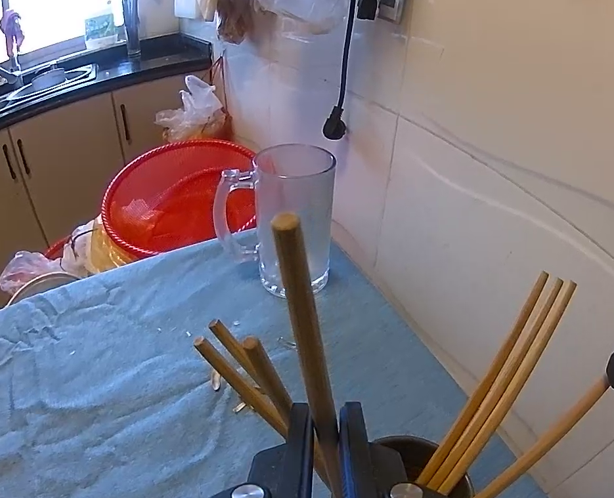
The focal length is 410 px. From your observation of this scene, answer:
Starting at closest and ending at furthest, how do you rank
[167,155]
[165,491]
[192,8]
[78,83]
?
[165,491], [167,155], [78,83], [192,8]

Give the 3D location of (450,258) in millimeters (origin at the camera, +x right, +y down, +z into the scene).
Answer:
(183, 9, 497)

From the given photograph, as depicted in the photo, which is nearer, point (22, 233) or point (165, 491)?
point (165, 491)

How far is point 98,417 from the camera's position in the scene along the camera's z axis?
0.31m

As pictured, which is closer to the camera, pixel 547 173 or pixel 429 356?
pixel 547 173

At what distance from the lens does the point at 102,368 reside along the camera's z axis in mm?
356

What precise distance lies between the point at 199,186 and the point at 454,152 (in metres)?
0.61

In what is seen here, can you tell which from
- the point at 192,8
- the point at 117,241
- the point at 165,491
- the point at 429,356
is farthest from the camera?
the point at 192,8

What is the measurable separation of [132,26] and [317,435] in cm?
180.3

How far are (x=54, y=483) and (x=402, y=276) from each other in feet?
1.75

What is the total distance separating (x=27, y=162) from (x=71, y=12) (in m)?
0.81

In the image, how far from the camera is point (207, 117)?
1116mm

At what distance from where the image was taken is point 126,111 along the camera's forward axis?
1197 millimetres

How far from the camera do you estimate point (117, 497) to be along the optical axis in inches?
9.95

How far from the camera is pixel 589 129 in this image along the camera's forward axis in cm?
27.9

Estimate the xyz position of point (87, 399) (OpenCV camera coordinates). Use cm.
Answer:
(-21.2, 13.5, 32.3)

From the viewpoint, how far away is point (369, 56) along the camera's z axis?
0.53 metres

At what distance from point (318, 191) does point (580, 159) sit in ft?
0.81

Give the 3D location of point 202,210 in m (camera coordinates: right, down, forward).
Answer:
(-0.228, -0.087, 0.867)

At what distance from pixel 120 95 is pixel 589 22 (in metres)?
1.28

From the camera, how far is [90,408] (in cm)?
31.6

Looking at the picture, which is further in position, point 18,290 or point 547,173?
point 18,290

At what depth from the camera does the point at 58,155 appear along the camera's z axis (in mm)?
1147
